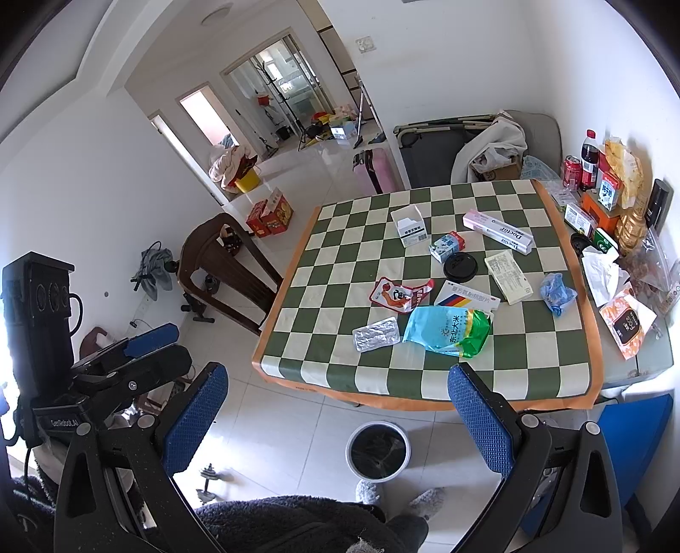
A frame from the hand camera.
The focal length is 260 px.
Prompt: Find the real distance, not the image one, between the bin at pixel 378,451 and the surface at 182,134.
Response: As the crow flies, the bin at pixel 378,451 to the surface at 182,134 is 172.3 in.

Prompt: Give the pixel coordinates of a blister pack.
Response: 377,334

Prompt: I'd like the distance from the camera to the surface at 323,309.
Response: From the viewpoint of this photo, the surface at 323,309 is 28.2 in away.

Prompt: How much distance lies between the surface at 476,152 and the surface at 443,105, point to point?
Response: distance from the surface at 476,152 to the surface at 443,105 is roughly 13.1 in

